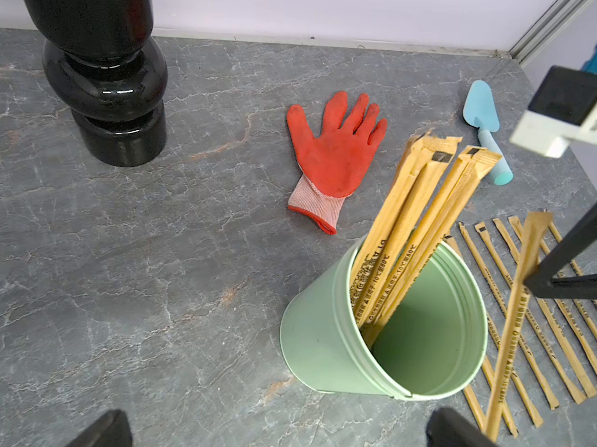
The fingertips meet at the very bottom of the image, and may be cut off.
<question>Compute the lateral displacement of the mint-green cup at 335,367 from the center of the fingertips.</question>
<answer>right 44 millimeters</answer>
<question>Can you see if the red glove at 335,156 is left of the fingertips? (yes/no)</question>
<answer>no</answer>
<question>Forward distance along the tool axis, fingertips to the red glove at 335,156?</question>
<answer>around 365 millimeters</answer>
<question>How far ahead along the tool axis is the mint-green cup at 335,367 from the TCP?</question>
<answer>around 100 millimeters</answer>
